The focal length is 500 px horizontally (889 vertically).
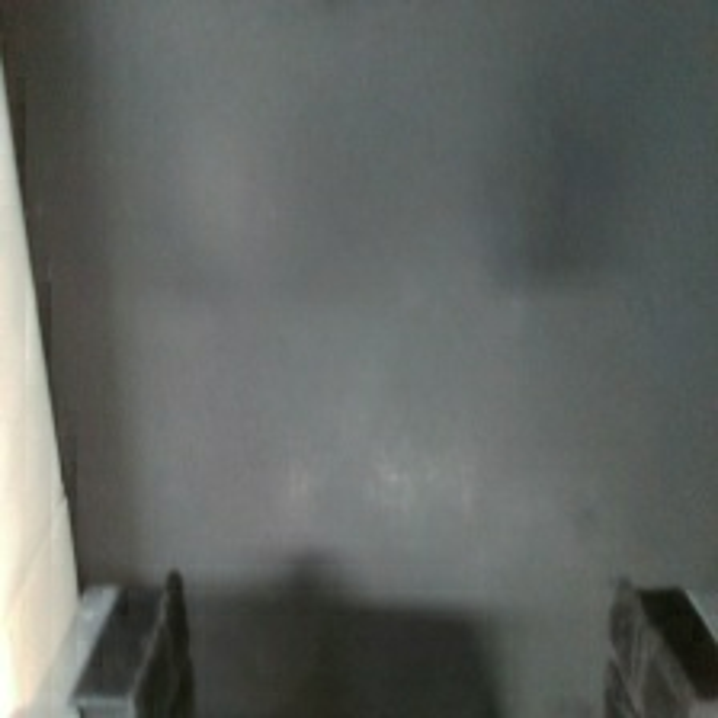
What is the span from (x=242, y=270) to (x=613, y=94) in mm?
76

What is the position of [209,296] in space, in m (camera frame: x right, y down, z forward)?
(-0.032, -0.007, 0.107)

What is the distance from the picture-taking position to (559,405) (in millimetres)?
111

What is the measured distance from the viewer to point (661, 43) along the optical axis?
95mm

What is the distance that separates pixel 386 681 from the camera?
13.3 centimetres

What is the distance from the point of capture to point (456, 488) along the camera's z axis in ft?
0.384

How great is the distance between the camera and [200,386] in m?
0.111

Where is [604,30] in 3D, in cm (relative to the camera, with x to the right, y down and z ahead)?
(4.5, -3.4, 9.4)

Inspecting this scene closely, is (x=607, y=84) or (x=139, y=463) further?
(x=139, y=463)

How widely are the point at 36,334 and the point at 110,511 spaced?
0.094 feet

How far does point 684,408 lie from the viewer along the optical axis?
0.368 feet

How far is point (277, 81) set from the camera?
0.318ft

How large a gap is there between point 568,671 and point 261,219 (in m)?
0.102

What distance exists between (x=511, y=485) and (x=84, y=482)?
0.100 meters

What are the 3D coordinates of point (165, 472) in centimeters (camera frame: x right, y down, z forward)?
(-4.6, 1.6, 11.7)

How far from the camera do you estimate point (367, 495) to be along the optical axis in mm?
118

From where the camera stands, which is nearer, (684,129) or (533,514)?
(684,129)

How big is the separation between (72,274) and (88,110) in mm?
20

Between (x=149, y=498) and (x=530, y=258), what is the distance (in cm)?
9.1

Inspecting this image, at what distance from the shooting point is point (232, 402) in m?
0.112

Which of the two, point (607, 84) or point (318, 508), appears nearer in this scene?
point (607, 84)
